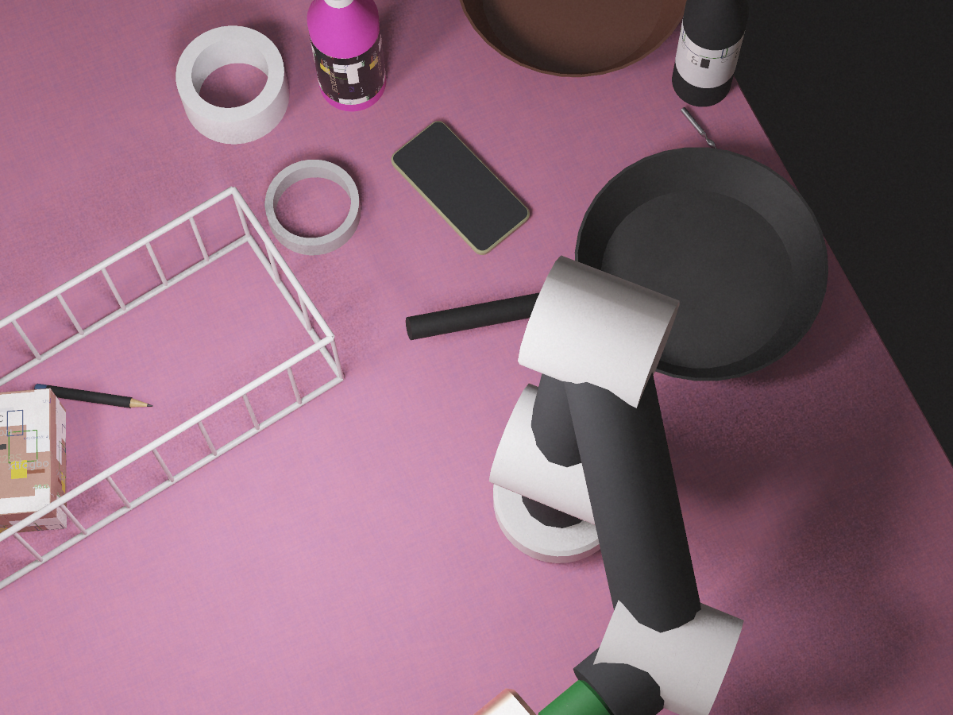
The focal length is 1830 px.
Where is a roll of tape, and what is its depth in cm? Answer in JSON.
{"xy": [302, 173], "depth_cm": 180.3}
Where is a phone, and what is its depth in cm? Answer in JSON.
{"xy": [460, 187], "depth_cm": 180.1}
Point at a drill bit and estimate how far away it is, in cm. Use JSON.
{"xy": [697, 126], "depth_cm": 182.3}
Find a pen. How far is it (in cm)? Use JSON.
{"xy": [94, 396], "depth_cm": 172.9}
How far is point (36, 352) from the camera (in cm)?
172.7
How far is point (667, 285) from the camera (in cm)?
176.8
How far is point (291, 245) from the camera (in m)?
1.77
